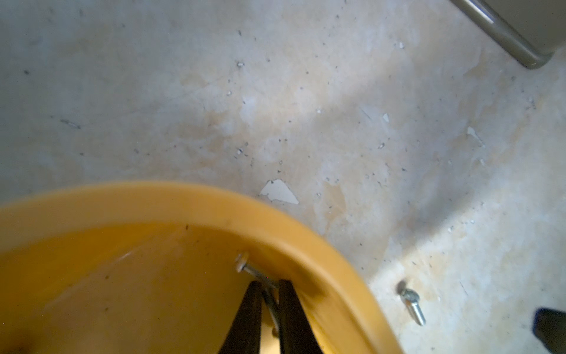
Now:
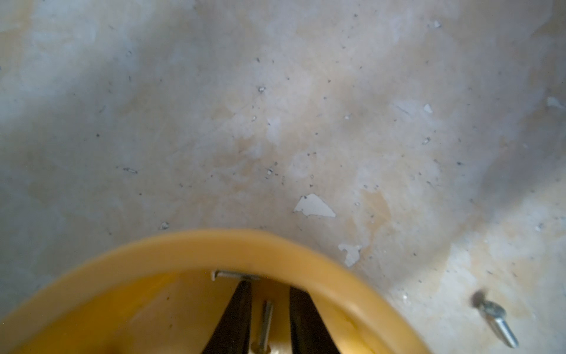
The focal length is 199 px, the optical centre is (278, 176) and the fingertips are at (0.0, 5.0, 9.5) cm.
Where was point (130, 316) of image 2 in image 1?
[51, 298]
